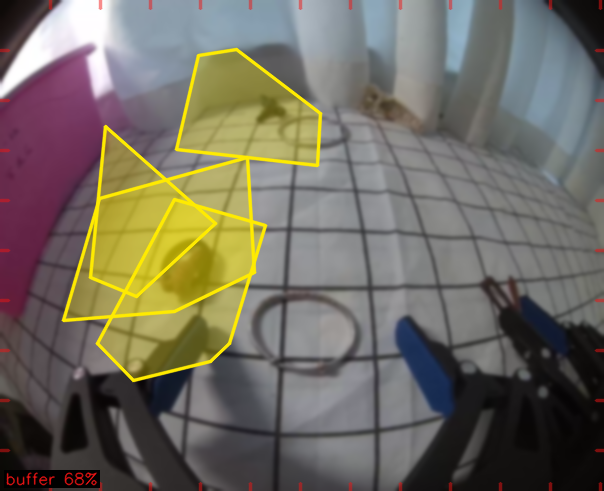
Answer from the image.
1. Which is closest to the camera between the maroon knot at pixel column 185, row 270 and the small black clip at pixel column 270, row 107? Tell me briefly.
The nearer one is the maroon knot.
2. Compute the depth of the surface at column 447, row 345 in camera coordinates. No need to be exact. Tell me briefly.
Close to 0.10 meters.
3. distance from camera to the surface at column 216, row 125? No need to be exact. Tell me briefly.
Its depth is about 0.23 meters.
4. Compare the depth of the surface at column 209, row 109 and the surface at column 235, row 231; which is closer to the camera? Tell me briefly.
The closer one is the surface at column 235, row 231.
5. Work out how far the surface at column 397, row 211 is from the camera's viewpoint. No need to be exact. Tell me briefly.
Roughly 0.16 meters from the viewpoint.
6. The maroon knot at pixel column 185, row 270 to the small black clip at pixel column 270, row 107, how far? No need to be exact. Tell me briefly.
Roughly 0.22 meters in a straight line.
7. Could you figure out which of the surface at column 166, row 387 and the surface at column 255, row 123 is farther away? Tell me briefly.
The surface at column 255, row 123 sits farther back.
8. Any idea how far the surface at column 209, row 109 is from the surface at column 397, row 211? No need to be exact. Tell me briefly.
Just about 0.30 meters.
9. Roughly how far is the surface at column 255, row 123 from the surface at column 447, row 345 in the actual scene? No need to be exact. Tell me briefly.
Roughly 0.27 meters in a straight line.
